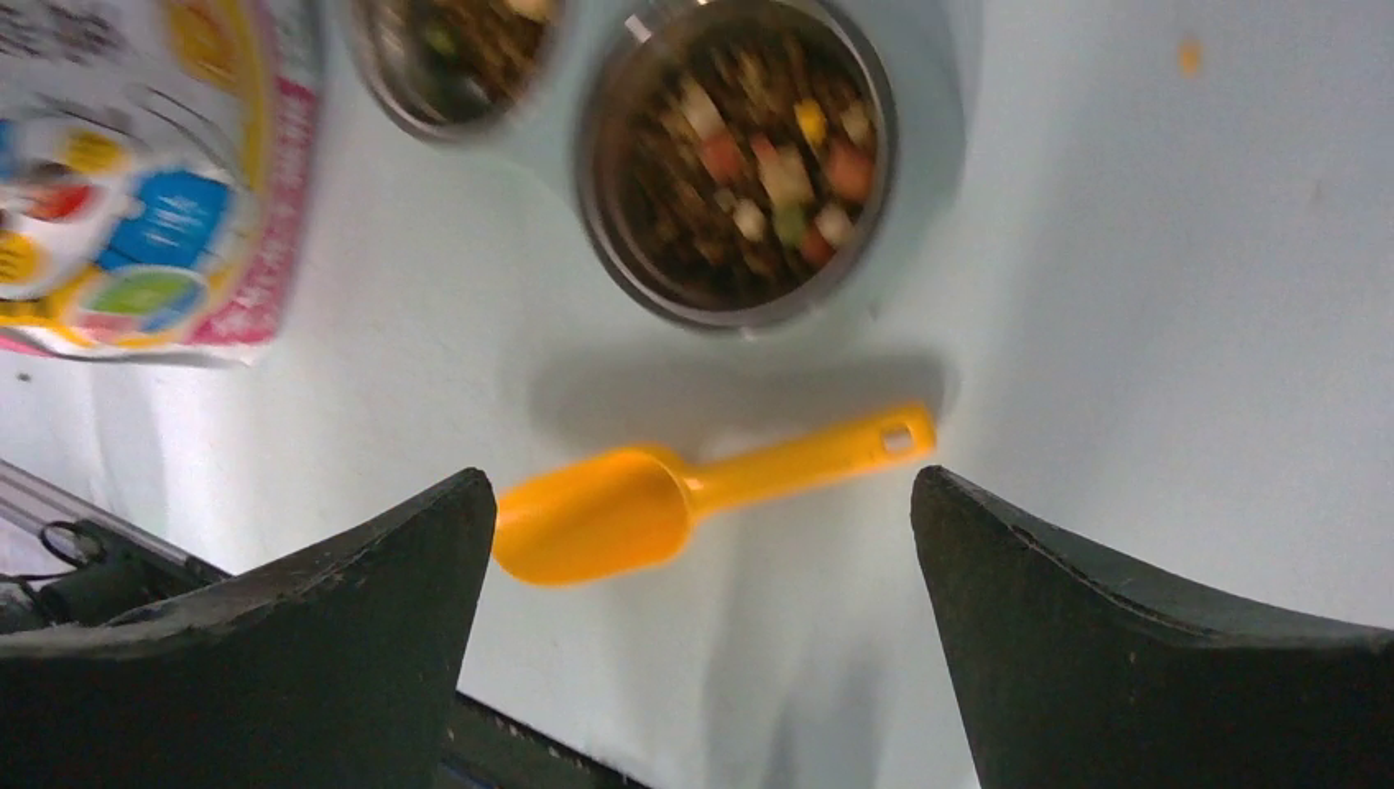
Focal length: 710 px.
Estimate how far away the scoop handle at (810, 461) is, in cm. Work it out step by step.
Actual size ≈ 11.1 cm
Edge pixels: (689, 497), (932, 425)
Size in pixels = sqrt((932 - 689)^2 + (497 - 425)^2) = 253 px
Depth = focal length * actual size / size in pixels = 710 * 11.1 / 253 = 31.2 cm
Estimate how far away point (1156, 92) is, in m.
0.253
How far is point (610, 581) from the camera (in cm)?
40.9
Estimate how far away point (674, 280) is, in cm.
30.4
